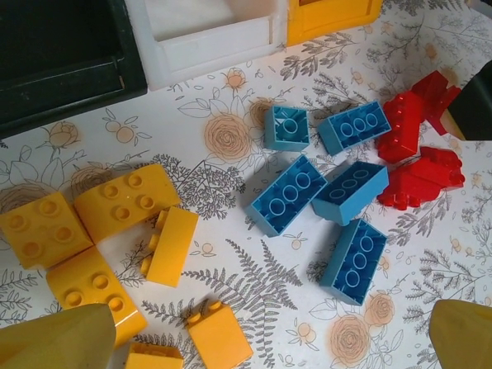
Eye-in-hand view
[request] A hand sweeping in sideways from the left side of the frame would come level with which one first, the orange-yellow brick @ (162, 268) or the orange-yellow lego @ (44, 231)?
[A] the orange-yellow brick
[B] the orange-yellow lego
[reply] B
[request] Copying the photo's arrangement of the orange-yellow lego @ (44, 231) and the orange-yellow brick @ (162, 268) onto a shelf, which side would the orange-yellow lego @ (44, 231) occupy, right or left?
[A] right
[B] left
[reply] B
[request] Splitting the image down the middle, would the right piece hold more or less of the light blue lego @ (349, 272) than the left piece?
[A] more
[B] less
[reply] A
